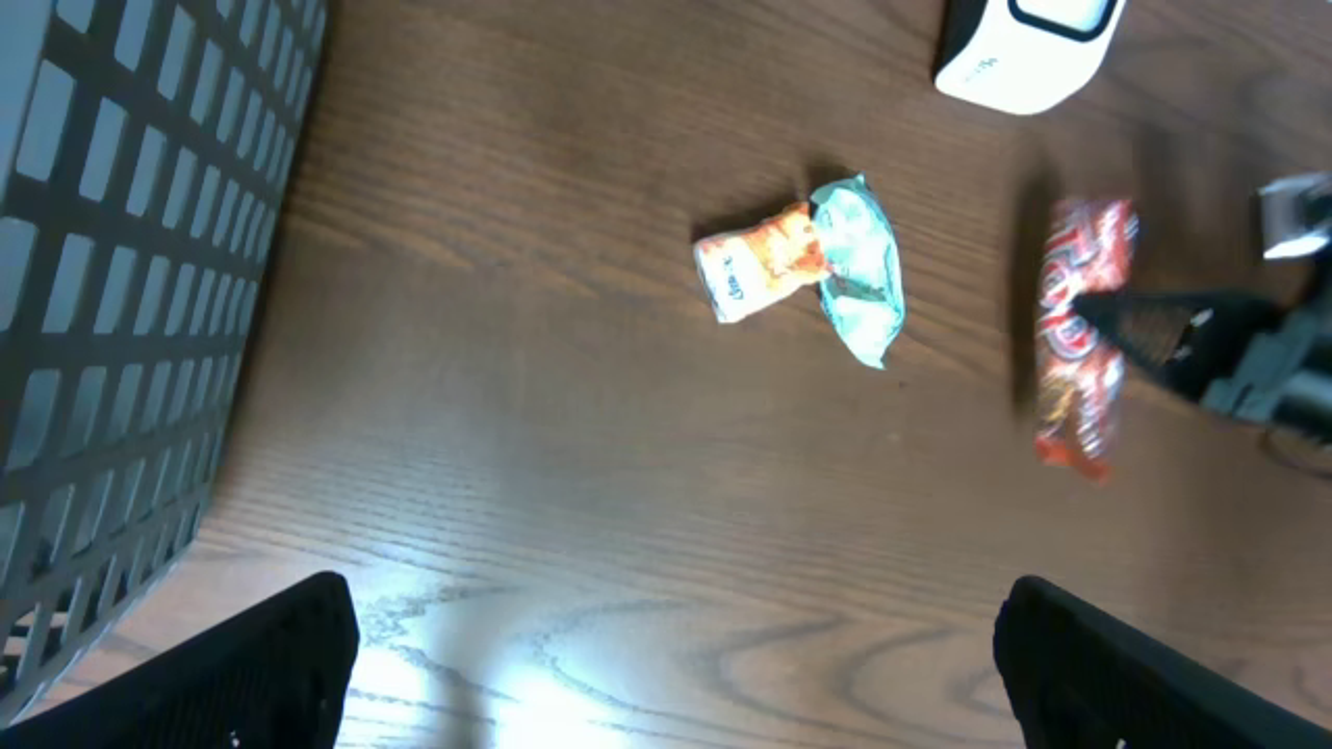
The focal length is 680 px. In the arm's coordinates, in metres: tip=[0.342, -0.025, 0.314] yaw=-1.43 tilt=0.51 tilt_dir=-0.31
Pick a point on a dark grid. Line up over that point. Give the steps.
Dark grid: at (105, 479)
Where the gripper would land: (539, 430)
Error right in the picture ≈ -0.149 m
Error up in the picture ≈ -0.002 m
Picture right, in the arm's axes = (cos(yaw), sin(yaw)) = (cos(-1.43), sin(-1.43)) = (0.140, -0.990)
Picture up, in the arm's axes = (-sin(yaw), cos(yaw)) = (0.990, 0.140)
Move = error right * picture right + error up * picture up = -0.149 * (0.140, -0.990) + (-0.002) * (0.990, 0.140) = (-0.023, 0.147) m
Target = tip + move = (0.342, -0.025) + (-0.023, 0.147) = (0.319, 0.122) m
Distance to move = sqrt((-0.023)^2 + 0.147^2) = 0.149 m
Lined up before moving (within 0.02 m)? 0.149 >= 0.02, so no
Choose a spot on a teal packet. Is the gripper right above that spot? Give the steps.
Teal packet: at (862, 294)
Where the gripper would land: (539, 430)
Error right in the picture ≈ 0.191 m
Error up in the picture ≈ 0.085 m
Picture right, in the arm's axes = (cos(yaw), sin(yaw)) = (cos(-1.43), sin(-1.43)) = (0.140, -0.990)
Picture up, in the arm's axes = (-sin(yaw), cos(yaw)) = (0.990, 0.140)
Move = error right * picture right + error up * picture up = 0.191 * (0.140, -0.990) + 0.085 * (0.990, 0.140) = (0.111, -0.177) m
Target = tip + move = (0.342, -0.025) + (0.111, -0.177) = (0.453, -0.202) m
Distance to move = sqrt(0.111^2 + (-0.177)^2) = 0.209 m
Lined up (within 0.02 m)? 0.209 >= 0.02, so no
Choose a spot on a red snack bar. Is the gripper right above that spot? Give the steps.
Red snack bar: at (1089, 248)
Where the gripper would land: (539, 430)
Error right in the picture ≈ 0.338 m
Error up in the picture ≈ 0.119 m
Picture right, in the arm's axes = (cos(yaw), sin(yaw)) = (cos(-1.43), sin(-1.43)) = (0.140, -0.990)
Picture up, in the arm's axes = (-sin(yaw), cos(yaw)) = (0.990, 0.140)
Move = error right * picture right + error up * picture up = 0.338 * (0.140, -0.990) + 0.119 * (0.990, 0.140) = (0.165, -0.318) m
Target = tip + move = (0.342, -0.025) + (0.165, -0.318) = (0.507, -0.343) m
Distance to move = sqrt(0.165^2 + (-0.318)^2) = 0.358 m
Lined up (within 0.02 m)? 0.358 >= 0.02, so no
